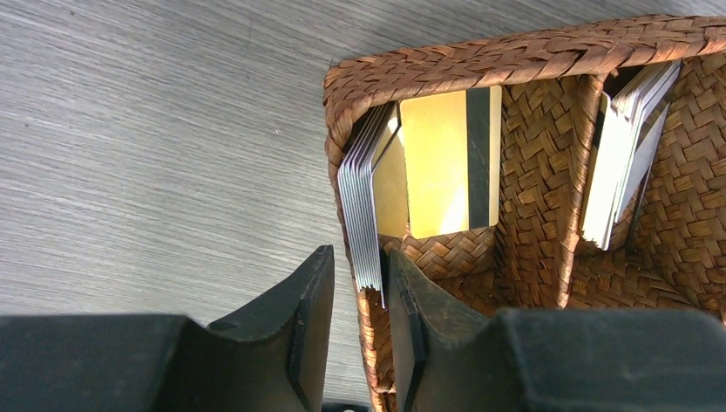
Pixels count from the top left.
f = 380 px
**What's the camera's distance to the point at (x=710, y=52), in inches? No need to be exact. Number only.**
5

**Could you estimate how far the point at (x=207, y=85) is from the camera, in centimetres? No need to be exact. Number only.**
19

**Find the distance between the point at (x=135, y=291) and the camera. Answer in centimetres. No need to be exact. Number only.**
24

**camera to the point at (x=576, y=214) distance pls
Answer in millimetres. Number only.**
156

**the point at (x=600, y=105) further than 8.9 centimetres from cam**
Yes

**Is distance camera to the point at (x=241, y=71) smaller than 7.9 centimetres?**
No

